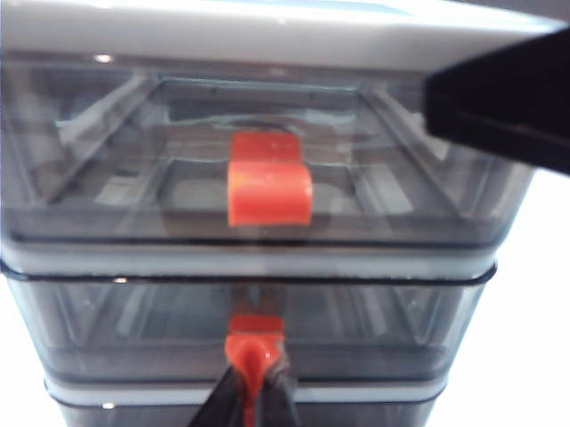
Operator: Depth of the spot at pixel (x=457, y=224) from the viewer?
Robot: It's 10 centimeters away.
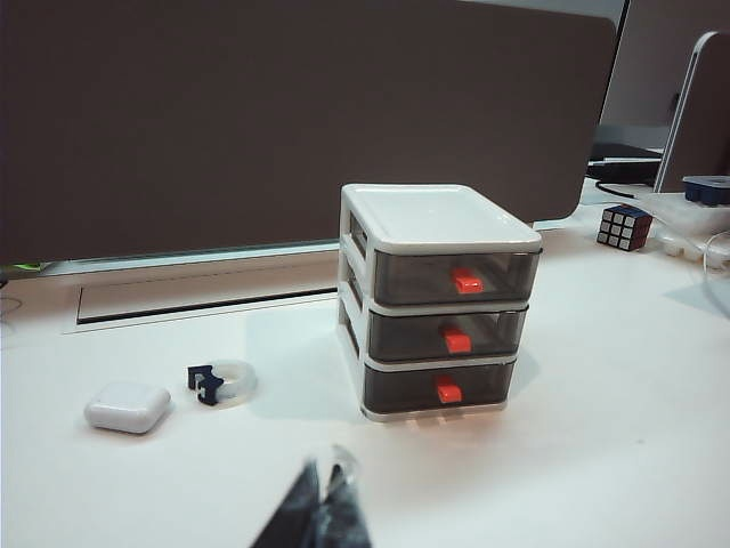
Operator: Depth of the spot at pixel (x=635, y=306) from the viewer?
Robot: It's 67 centimeters away.
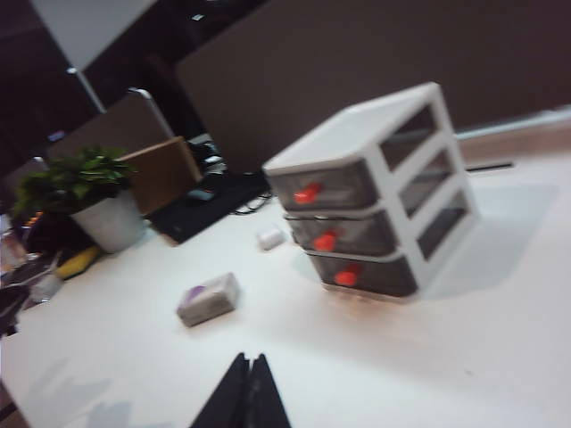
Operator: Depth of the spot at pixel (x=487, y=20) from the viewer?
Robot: It's 55 centimeters away.
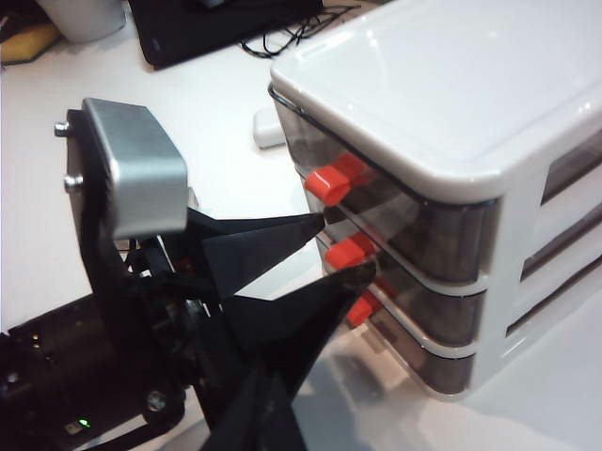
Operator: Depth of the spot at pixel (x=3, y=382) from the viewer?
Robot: It's 16 centimeters away.
